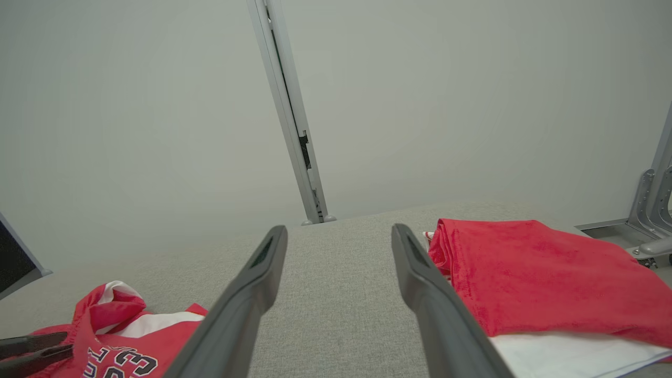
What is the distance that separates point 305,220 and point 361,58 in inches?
17.91

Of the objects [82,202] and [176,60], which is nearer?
[176,60]

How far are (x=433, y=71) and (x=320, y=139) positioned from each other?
1.051ft

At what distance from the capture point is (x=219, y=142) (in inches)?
27.03

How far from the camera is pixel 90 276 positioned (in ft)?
1.51

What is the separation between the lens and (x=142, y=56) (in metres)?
0.60

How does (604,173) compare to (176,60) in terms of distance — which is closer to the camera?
(176,60)

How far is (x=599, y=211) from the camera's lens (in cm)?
75.5

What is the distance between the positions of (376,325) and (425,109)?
1.897 feet

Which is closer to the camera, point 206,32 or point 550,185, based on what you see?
point 206,32

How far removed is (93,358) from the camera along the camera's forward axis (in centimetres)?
18.7

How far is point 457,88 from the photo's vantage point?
63.0cm

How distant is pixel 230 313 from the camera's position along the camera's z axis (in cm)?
6.5

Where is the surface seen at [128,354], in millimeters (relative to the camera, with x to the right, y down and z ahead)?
(-161, 112, 194)

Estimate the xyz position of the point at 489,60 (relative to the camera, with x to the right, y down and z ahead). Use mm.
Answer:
(362, -354, 602)

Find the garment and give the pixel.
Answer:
(115, 336)

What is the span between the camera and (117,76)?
2.028ft

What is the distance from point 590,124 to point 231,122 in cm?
93.4
